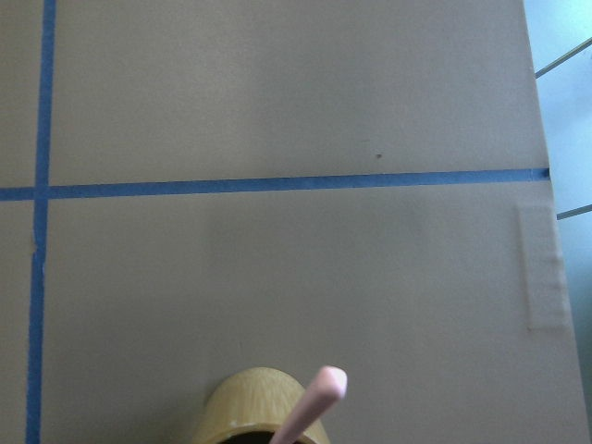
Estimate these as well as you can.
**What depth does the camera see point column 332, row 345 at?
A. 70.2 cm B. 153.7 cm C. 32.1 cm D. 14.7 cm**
C

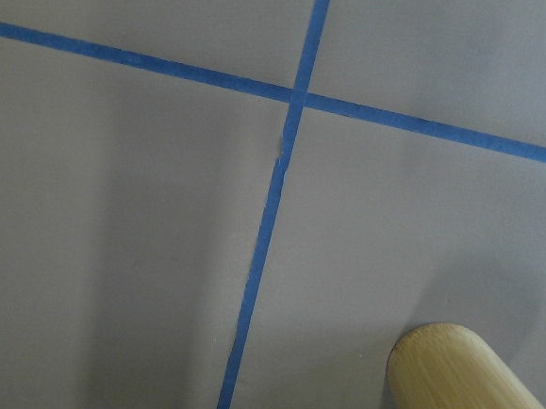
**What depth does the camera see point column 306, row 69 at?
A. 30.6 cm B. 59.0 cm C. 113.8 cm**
A

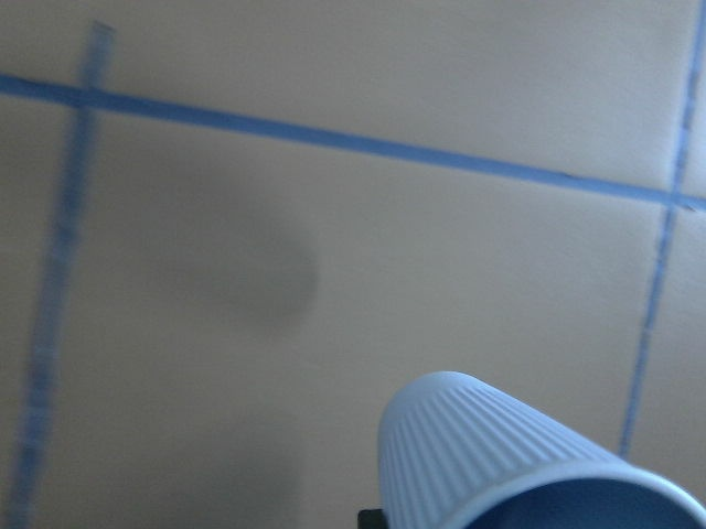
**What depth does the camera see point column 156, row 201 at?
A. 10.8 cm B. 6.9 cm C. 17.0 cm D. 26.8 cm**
D

